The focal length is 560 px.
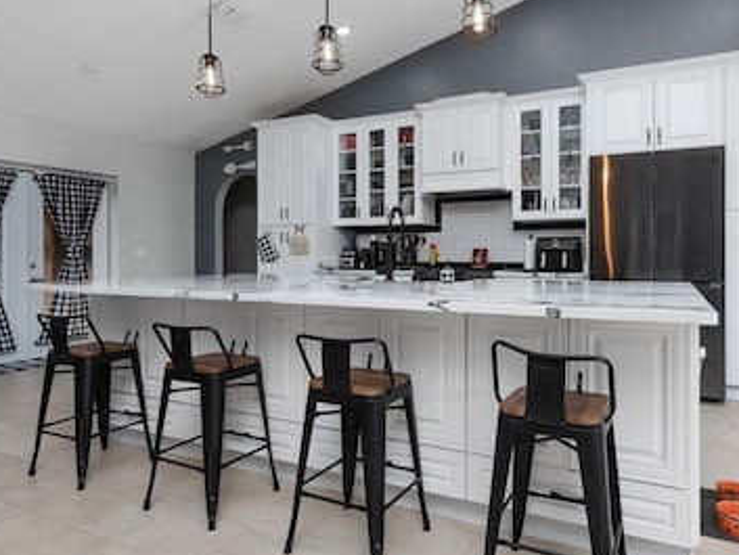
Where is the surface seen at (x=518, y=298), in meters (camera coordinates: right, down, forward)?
(0.52, 0.07, 1.88)

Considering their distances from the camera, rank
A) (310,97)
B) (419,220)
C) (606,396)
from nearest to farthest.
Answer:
(606,396)
(419,220)
(310,97)

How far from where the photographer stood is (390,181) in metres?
5.44

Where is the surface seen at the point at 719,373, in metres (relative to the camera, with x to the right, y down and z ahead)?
(2.53, 0.69, 3.89)

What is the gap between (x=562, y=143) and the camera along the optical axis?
459 cm

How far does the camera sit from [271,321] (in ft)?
9.17

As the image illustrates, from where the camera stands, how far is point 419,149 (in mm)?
5196

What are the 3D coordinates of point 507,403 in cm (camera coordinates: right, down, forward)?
(45, 40, 180)

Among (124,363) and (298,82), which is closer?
(124,363)

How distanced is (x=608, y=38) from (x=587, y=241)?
1.91 meters

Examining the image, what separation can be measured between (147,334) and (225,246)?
4.40 metres

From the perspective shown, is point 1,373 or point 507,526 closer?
point 507,526

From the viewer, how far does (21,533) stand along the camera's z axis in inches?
94.2

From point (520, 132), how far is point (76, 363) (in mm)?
3749

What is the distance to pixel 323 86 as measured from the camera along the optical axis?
6.03 meters

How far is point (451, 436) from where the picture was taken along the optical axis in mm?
2285

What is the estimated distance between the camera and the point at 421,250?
18.5 feet

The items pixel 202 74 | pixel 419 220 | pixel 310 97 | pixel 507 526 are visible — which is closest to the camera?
pixel 507 526

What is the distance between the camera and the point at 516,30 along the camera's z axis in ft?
16.8

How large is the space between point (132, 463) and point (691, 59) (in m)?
4.56

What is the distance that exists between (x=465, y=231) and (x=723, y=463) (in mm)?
3094

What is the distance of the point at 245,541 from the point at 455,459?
874 mm
